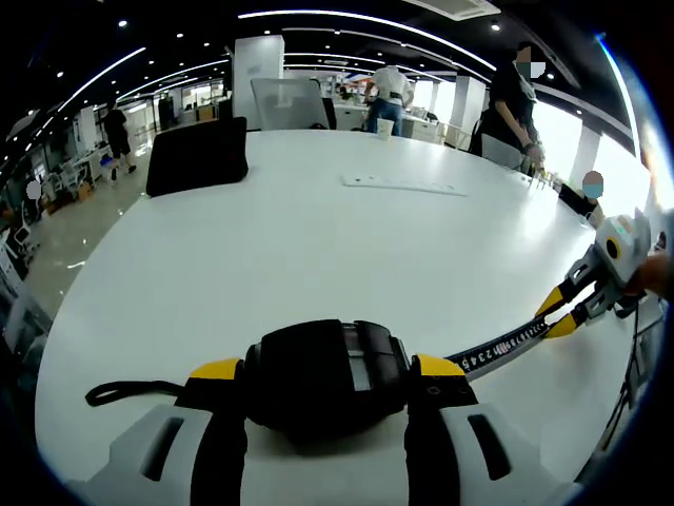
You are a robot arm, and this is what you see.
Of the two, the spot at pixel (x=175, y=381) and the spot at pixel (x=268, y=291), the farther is the spot at pixel (x=268, y=291).
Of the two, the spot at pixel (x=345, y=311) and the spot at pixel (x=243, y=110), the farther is the spot at pixel (x=243, y=110).
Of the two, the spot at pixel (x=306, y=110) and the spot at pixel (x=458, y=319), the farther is the spot at pixel (x=306, y=110).
